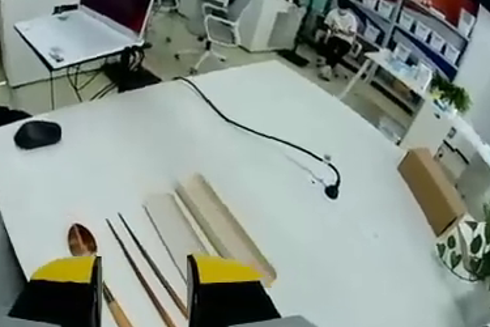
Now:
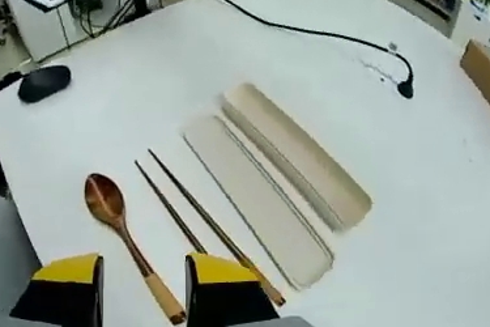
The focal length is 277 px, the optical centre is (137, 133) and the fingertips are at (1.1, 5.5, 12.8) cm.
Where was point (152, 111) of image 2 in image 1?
[123, 182]
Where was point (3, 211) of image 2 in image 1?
out of view
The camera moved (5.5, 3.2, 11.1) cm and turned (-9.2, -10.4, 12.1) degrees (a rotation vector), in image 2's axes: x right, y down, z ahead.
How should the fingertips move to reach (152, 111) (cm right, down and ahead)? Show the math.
Match in image 1: (123, 182)
Lens distortion: small
Corrected for the turn = (123, 182) rotated by (9.2, 10.4, -12.1) degrees = (179, 134)
Disparity in x = 179 − 152 = 27 px
Pixels from centre = 179 − 137 = 42 px
Depth = (focal length × move right − pixels from centre × move ahead) / disparity = (277 × 5.5 − 42 × 11.1) / 27 = (1523.5 − 466.2) / 27 = 1057.3 / 27 = 39.2 cm
Right of the camera = (x − centre x) × depth / focal length = (152 − 137) × 39.2 / 277 = 2.1 cm
Down from the camera = (y − centre y) × depth / focal length = (111 − 133) × 39.2 / 277 = -3.1 cm
Offset = (right, down, depth) − fingertips = (2.1, -3.1, 39.2) − (1.1, 5.5, 12.8) = (1.0, -8.6, 26.4) cm
Between the fingers? no
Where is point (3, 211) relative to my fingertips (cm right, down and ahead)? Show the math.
Match in image 1: out of view, so can't triangulate
Depth by eye ≈ 30.6 cm
Right of the camera ≈ -16.6 cm
Down from the camera ≈ 9.6 cm
Offset = (right, down, depth) − fingertips = (-16.6, 9.6, 30.6) − (1.1, 5.5, 12.8) = (-17.7, 4.1, 17.8) cm
Between the fingers? no
